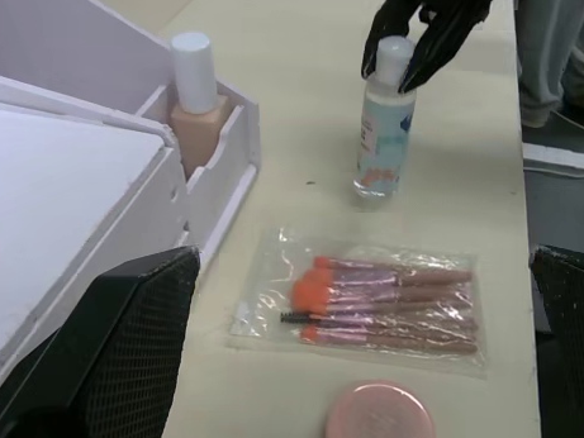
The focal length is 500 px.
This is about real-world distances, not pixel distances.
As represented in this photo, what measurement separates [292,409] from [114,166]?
0.151 m

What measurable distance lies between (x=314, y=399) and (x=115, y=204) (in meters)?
0.145

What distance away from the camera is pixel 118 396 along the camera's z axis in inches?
2.63

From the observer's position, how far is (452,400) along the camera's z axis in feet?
0.856

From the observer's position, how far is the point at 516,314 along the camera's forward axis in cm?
29.6

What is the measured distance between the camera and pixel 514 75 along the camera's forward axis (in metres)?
0.488

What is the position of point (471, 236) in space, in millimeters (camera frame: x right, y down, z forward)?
(125, 12, 342)

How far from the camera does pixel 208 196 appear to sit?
0.311 m

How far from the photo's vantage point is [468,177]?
385 mm

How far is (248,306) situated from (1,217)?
15.0 centimetres

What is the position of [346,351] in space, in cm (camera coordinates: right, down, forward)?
(3.1, 7.5, 28.4)

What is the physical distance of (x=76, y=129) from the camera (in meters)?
0.234

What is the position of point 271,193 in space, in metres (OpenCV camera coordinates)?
(-0.015, -0.020, 0.377)

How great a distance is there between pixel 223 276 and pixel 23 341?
0.545 feet

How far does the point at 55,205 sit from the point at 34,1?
20.6cm

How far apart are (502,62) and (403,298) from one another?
1.085 feet

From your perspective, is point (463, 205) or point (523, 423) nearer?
point (523, 423)

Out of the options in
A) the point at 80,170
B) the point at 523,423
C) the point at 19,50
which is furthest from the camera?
the point at 19,50

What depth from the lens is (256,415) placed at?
26.0 centimetres

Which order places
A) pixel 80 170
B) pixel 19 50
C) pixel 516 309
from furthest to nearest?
pixel 19 50
pixel 516 309
pixel 80 170

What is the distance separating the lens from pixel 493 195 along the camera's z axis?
14.57 inches

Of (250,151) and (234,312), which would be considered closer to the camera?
(234,312)

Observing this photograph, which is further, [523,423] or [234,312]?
[234,312]
